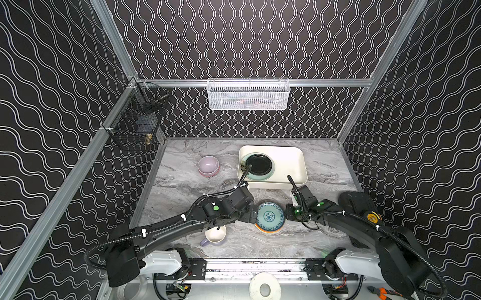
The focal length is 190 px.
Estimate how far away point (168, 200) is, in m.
0.96
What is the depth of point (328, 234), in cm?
85.4
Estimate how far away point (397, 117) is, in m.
0.80
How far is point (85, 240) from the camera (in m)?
0.65
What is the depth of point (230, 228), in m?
0.87
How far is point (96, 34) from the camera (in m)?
0.70
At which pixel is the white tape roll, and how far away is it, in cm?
(268, 278), 73.6 cm
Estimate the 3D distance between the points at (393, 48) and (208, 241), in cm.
113.8
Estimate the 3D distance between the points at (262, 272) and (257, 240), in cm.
12.5
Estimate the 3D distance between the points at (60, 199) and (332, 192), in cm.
109.9
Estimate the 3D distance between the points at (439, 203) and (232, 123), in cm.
97.5
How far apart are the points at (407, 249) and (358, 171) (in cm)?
69.1
